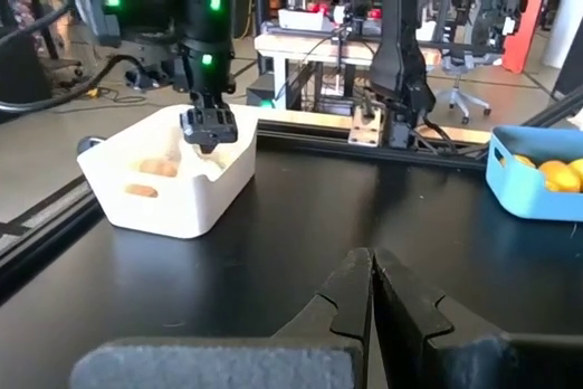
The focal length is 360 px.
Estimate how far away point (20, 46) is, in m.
2.786
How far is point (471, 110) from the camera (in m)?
3.507
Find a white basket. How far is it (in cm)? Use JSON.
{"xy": [180, 212], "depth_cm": 38.2}
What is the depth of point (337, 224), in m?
0.442
